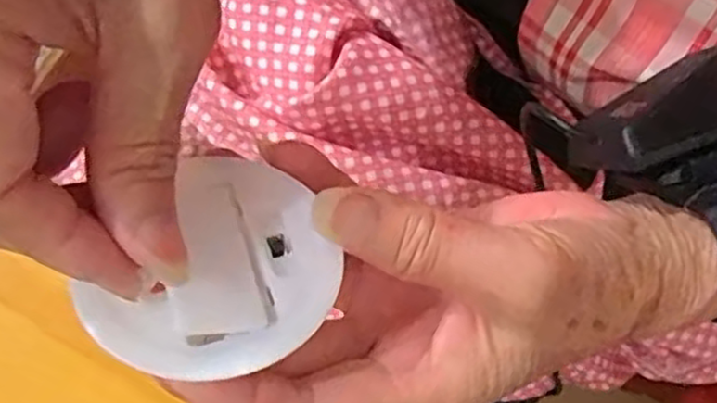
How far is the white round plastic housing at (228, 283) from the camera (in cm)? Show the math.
Edges: (301, 183), (131, 368)
Actual size ≈ 6.7 cm
Apparent size = √((301 − 131)² + (368 − 183)²) = 251 px
Focal length ≈ 730 px
Distance = focal length × actual size / apparent size = 730 × 6.7 / 251 = 19.5 cm
